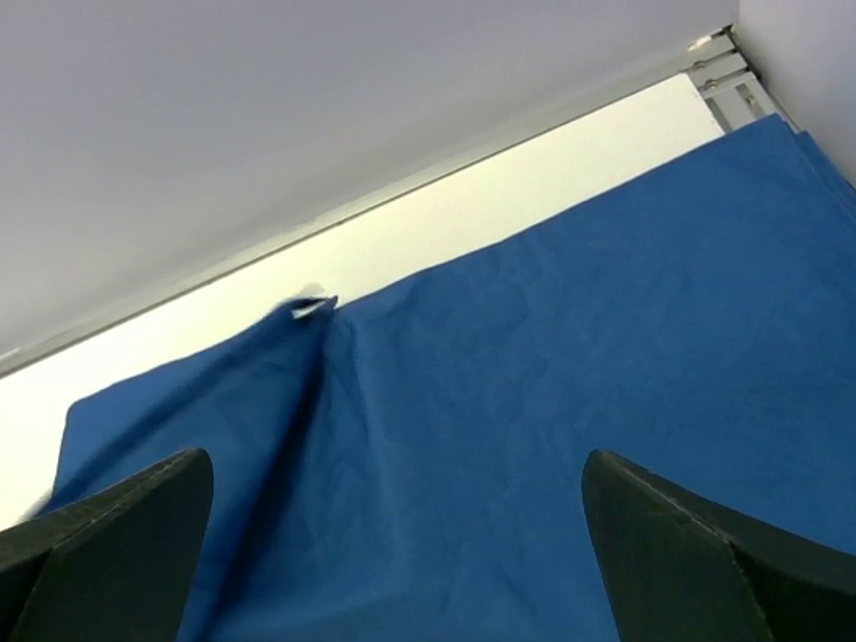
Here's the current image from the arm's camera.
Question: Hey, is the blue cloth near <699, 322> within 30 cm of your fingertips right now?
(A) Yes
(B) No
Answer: B

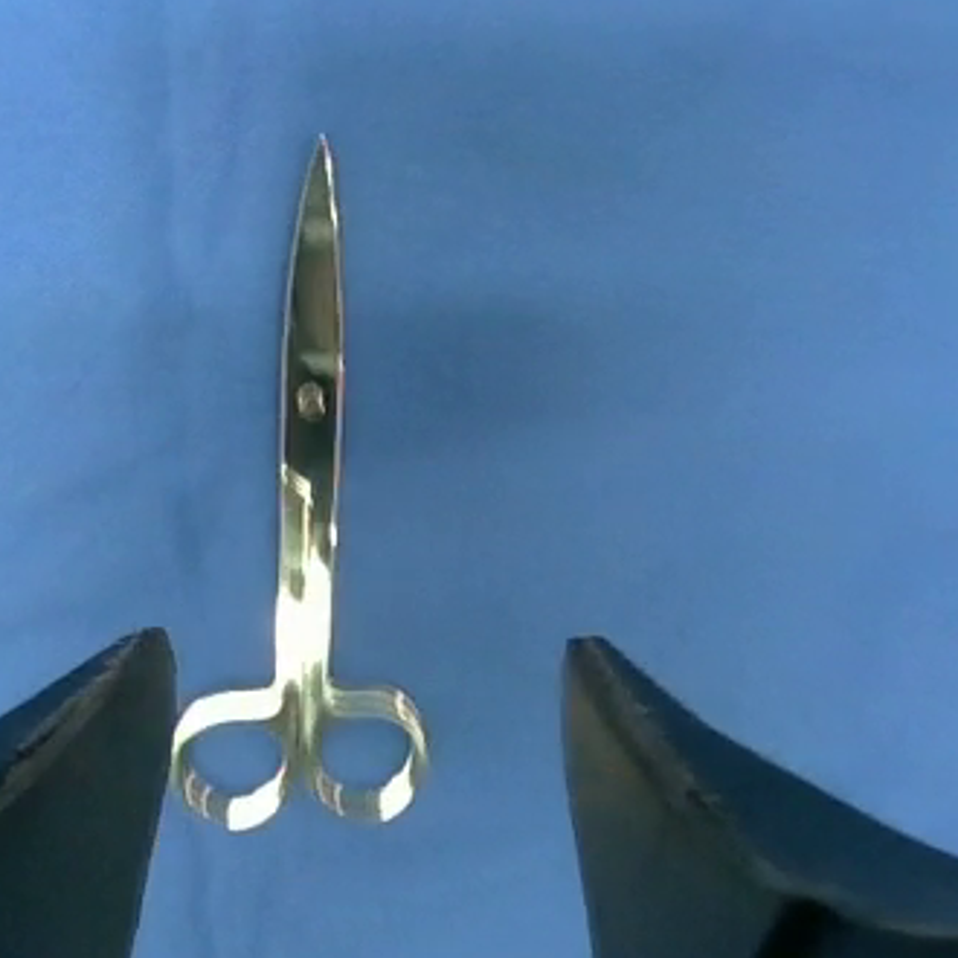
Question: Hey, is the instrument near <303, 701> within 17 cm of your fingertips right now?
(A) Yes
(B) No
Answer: A

